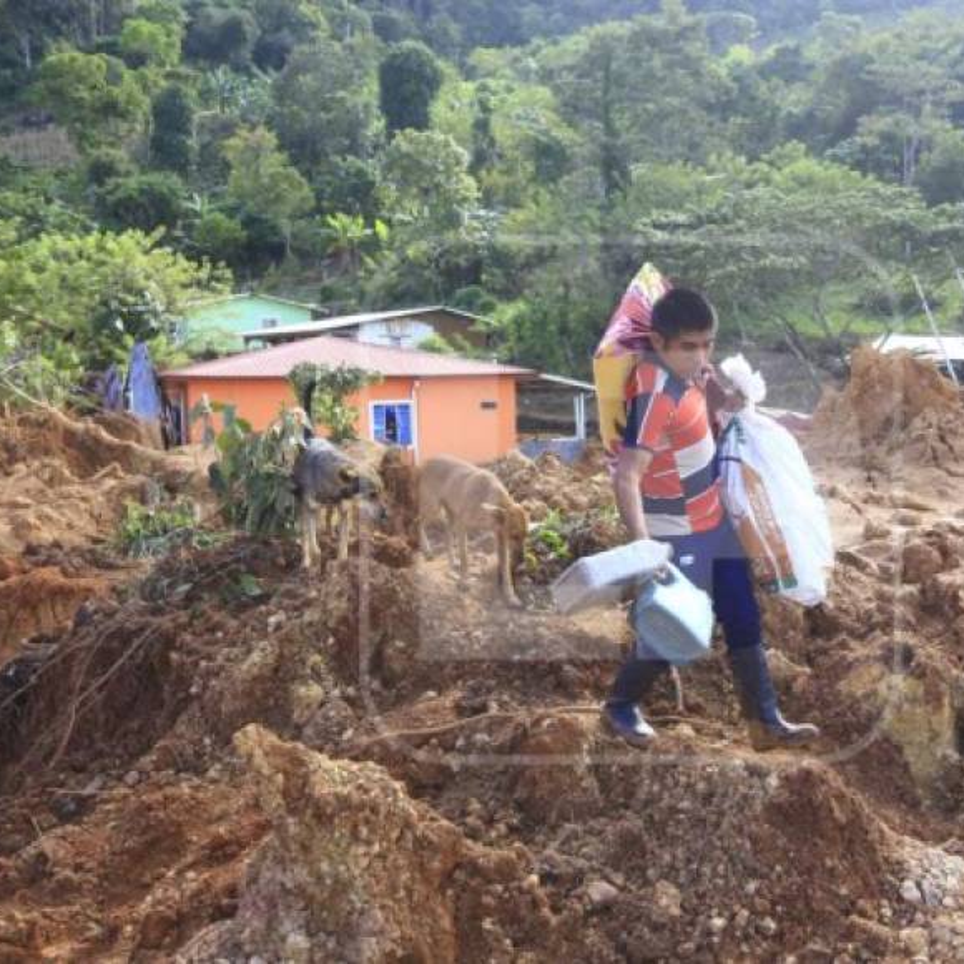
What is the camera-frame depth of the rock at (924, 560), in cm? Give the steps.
Edge pixels: (902, 563), (946, 563)
Real span across the line of sight ≈ 24.7 cm
Span in the image = 946 − 902 = 44 px
Focal length ≈ 1220 px
Depth = focal length × real span / span in the image = 1220 × 24.7 / 44 = 684.9 cm
